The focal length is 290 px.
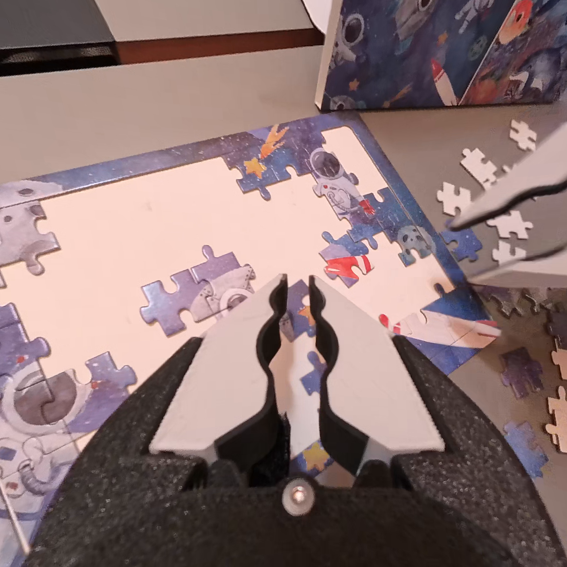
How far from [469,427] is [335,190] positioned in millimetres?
187

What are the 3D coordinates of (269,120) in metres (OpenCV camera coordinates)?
(-0.009, -0.120, 0.232)

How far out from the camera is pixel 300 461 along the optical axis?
5.87 inches

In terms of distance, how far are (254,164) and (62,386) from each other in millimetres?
171

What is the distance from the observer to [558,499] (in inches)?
6.56

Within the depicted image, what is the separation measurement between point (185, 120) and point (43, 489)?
22.1 centimetres

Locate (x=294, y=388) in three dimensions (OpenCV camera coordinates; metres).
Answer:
(0.007, 0.061, 0.163)

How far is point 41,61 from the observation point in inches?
8.49

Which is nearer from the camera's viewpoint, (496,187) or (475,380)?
(496,187)

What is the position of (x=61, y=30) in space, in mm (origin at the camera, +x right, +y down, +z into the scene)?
(-145, -166, 220)

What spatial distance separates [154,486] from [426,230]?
23.1 centimetres

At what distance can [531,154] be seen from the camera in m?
0.135

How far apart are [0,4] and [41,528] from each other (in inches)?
12.10

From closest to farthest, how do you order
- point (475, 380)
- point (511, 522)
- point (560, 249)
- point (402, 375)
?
point (511, 522), point (402, 375), point (560, 249), point (475, 380)

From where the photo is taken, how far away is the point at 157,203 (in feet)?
0.621

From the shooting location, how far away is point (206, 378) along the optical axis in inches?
3.11

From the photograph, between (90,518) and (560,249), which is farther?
(560,249)

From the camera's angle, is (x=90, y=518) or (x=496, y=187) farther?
(x=496, y=187)

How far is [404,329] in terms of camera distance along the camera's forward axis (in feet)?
0.624

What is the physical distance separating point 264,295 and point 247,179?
11.9 cm

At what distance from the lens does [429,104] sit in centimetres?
27.3

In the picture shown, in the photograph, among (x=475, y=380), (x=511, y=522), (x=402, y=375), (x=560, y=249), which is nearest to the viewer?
(x=511, y=522)

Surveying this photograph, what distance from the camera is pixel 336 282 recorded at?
0.194 metres
